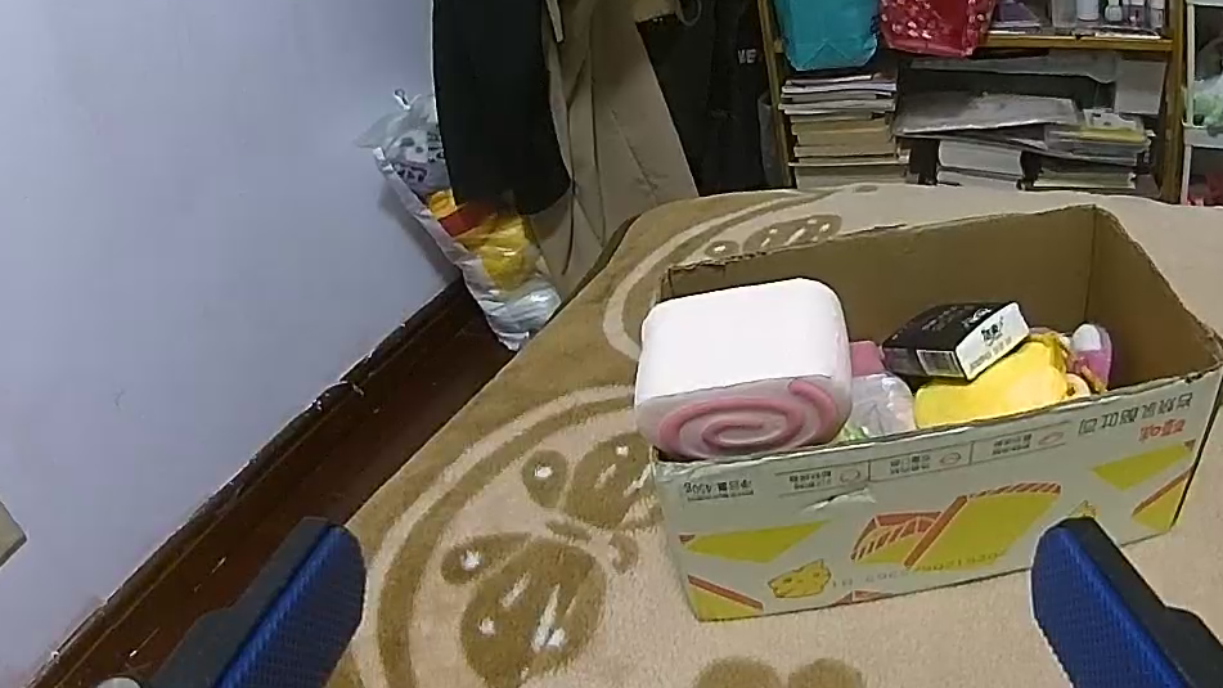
The pink-and-white swirl roll cushion @ (743, 372) lies, in relation to the open cardboard box @ (947, 499), on the left side of it in the image.
Which way the pink-and-white swirl roll cushion @ (743, 372) moves to reach the yellow plush @ (992, 395), left or right in the image: right.
the location of the yellow plush @ (992, 395) relative to the small black carton @ (954, 337), in camera left/right, up/down, forward/back: 1.2 cm right, 2.5 cm down and 1.9 cm back
